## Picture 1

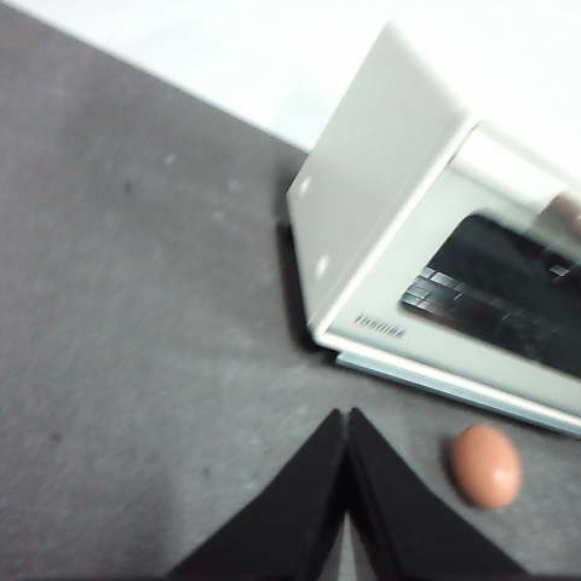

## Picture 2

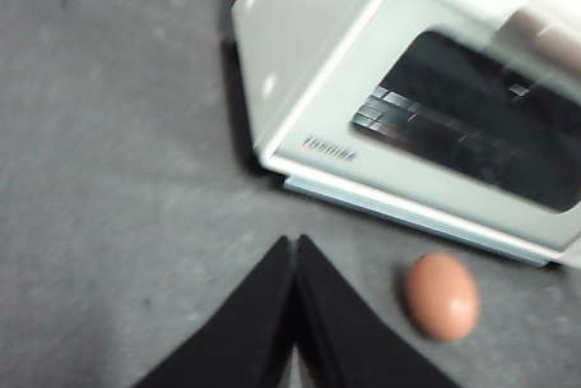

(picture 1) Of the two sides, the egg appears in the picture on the right.
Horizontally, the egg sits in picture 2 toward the right.
